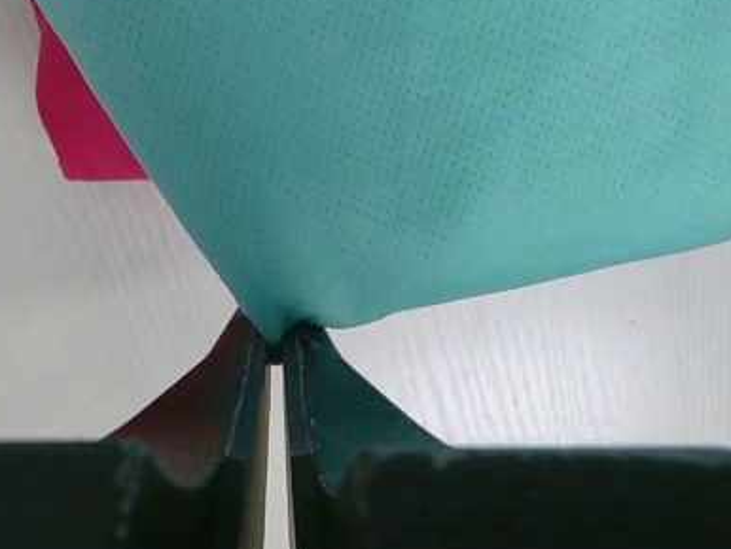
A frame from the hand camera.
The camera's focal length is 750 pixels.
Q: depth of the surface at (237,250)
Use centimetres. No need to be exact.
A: Depth: 14 cm.
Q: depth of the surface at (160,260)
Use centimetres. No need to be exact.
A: Depth: 27 cm.
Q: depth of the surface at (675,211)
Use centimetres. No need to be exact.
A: Depth: 16 cm.
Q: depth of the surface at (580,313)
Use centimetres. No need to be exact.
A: Depth: 30 cm.
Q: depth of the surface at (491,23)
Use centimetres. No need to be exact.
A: Depth: 14 cm.
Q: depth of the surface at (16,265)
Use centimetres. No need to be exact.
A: Depth: 26 cm.
